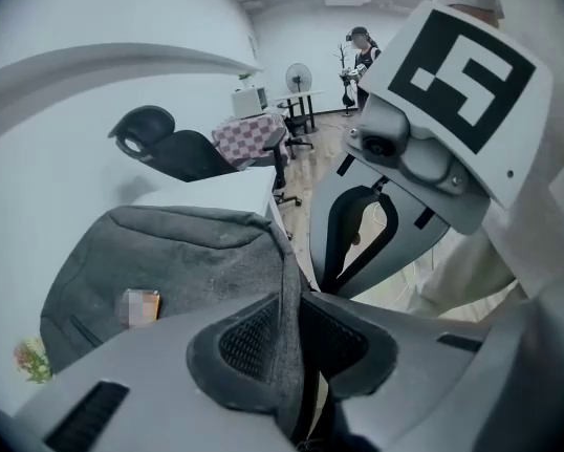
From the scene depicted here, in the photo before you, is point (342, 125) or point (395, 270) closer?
point (395, 270)

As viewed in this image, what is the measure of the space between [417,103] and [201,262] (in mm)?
238

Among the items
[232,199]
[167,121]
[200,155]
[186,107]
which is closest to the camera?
[232,199]

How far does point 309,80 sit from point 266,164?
10.405ft

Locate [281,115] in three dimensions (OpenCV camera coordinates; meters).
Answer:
(-0.015, -1.139, 1.425)

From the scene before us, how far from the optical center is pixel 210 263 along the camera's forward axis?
0.174 meters

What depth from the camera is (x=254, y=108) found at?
4.122 ft

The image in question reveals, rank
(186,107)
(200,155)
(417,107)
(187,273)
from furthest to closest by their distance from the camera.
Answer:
(186,107) → (200,155) → (187,273) → (417,107)

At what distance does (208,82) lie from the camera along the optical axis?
122.9 centimetres

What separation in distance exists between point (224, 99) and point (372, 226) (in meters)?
2.168

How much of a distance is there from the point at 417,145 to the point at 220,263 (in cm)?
20.6

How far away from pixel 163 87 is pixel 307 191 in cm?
151.0

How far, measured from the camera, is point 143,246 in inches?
7.55

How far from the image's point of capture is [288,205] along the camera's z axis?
4.784 ft

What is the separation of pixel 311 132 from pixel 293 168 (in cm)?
140.1

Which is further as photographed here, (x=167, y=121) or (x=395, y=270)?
(x=167, y=121)

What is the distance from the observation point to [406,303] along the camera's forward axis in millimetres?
689

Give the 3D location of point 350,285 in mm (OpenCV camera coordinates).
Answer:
(56, 50, 121)

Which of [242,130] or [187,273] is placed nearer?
[187,273]

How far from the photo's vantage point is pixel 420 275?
757 mm

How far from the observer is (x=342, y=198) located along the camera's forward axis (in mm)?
118

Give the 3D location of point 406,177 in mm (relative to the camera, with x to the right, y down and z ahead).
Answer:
(88, -33, 91)

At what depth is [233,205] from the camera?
1.038 feet
